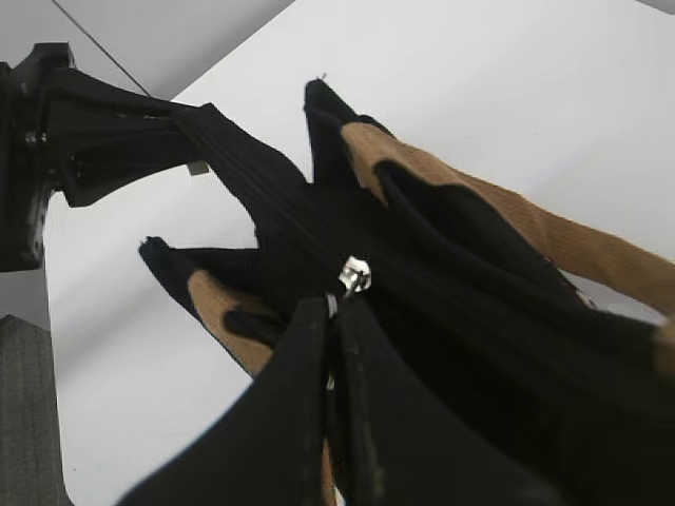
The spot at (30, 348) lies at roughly 1390 mm from the camera.
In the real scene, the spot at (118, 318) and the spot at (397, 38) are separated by 343 mm, point to point.
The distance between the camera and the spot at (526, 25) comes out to 395 mm.
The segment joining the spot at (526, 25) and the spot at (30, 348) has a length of 1462 mm.
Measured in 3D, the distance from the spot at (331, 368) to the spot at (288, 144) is 370 mm.
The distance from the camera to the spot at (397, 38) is 457 mm.
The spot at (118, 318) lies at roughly 448 mm from the camera.
